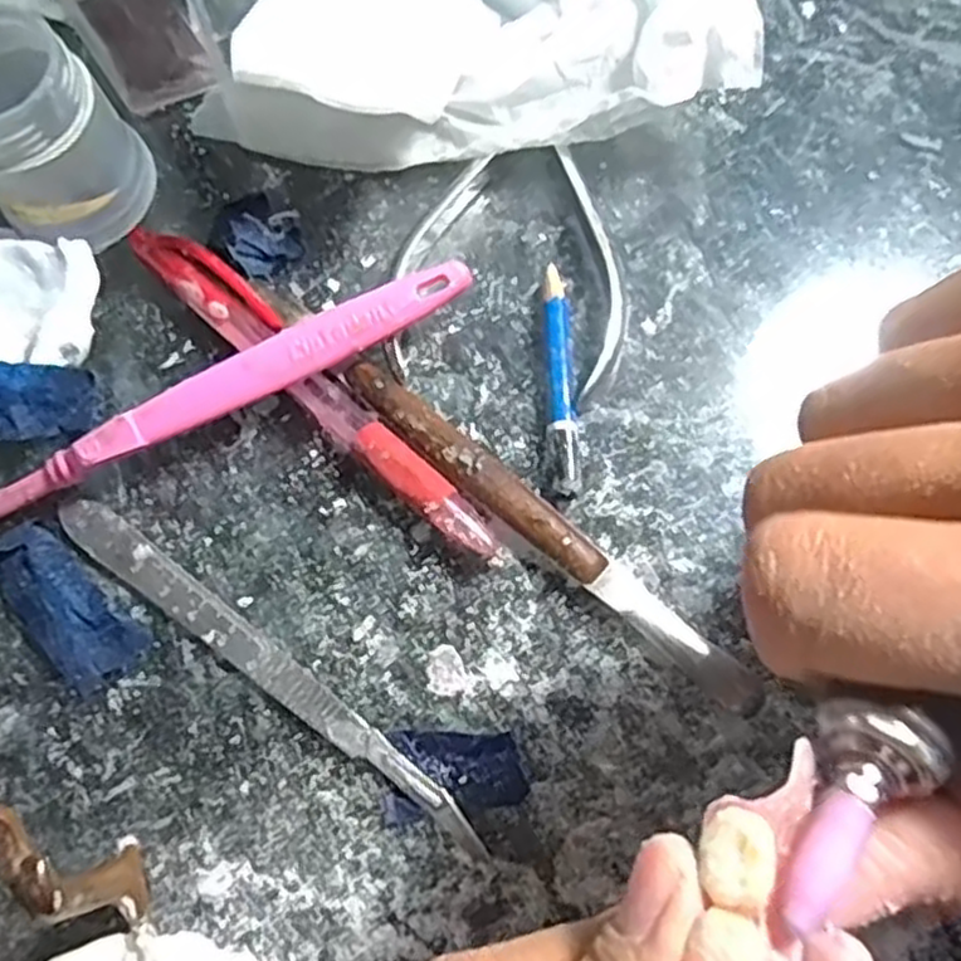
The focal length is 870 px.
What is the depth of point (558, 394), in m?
0.23
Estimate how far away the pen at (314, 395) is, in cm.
23.3
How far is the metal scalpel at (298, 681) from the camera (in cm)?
21.8
